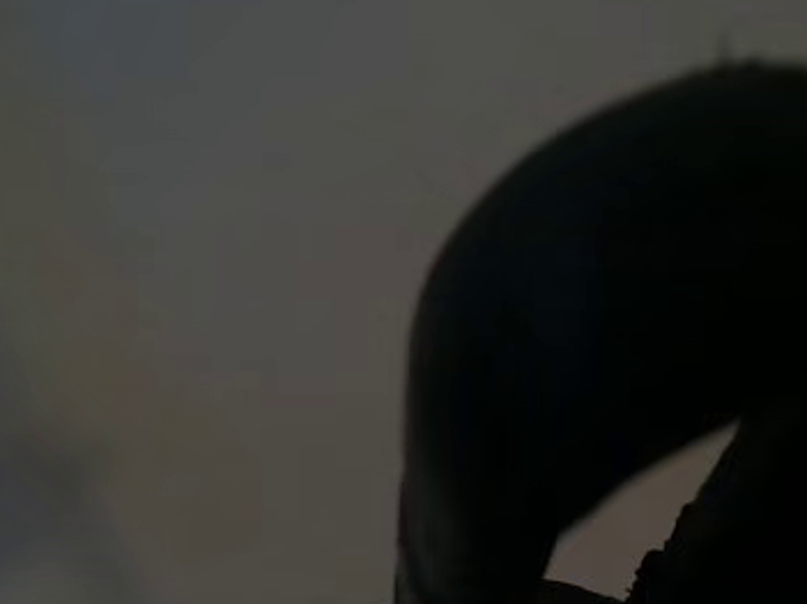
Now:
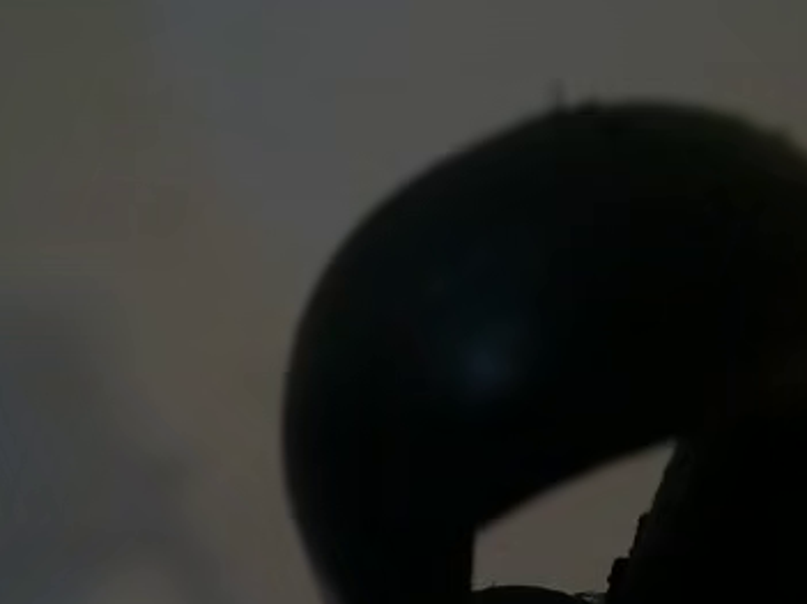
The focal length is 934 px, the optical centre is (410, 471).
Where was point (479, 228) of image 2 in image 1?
on the gripper
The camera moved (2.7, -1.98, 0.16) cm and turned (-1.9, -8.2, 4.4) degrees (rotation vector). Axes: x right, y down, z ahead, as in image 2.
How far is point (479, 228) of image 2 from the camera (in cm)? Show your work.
Match in image 1: it moves with the camera, so can't triangulate
Depth ~ 3.8 cm
